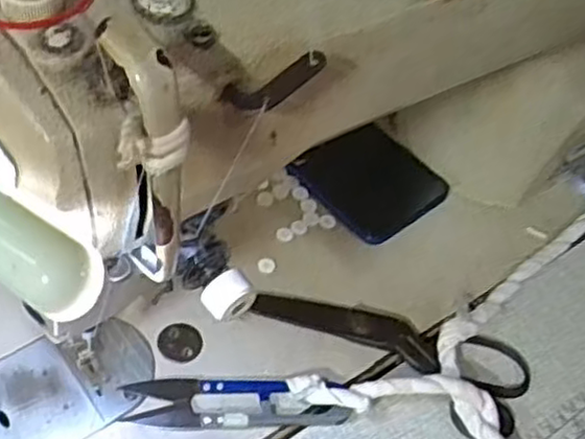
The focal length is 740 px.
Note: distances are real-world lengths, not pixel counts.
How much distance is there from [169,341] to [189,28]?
0.22m

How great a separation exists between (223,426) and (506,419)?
5.85 inches

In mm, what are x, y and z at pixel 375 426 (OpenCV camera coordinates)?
(42, 110, 397)

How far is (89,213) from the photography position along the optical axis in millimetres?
226

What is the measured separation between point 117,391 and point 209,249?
5.23 inches

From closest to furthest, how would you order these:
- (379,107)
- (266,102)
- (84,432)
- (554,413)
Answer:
(266,102), (379,107), (84,432), (554,413)

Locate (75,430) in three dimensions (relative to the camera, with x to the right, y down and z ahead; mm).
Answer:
(-111, 108, 364)

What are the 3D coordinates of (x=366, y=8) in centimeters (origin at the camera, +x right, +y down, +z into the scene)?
(2.3, -7.1, 26.2)

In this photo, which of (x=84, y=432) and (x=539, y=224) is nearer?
(x=84, y=432)

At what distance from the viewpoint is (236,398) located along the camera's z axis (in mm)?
388

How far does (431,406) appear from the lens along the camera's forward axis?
410 millimetres

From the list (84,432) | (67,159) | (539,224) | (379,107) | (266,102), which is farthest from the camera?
(539,224)

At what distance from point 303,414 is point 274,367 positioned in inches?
1.36

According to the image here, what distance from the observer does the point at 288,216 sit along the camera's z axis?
47.2 centimetres

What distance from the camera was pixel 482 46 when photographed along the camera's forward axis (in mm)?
320

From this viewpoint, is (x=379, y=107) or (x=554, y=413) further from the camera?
(x=554, y=413)

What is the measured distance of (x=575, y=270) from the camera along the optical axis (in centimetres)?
48.1

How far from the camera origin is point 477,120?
466 mm

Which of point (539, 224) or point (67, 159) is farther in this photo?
point (539, 224)

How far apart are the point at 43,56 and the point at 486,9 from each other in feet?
0.57

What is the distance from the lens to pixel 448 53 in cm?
30.6

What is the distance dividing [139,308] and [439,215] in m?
0.20

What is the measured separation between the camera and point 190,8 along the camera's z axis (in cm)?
23.5
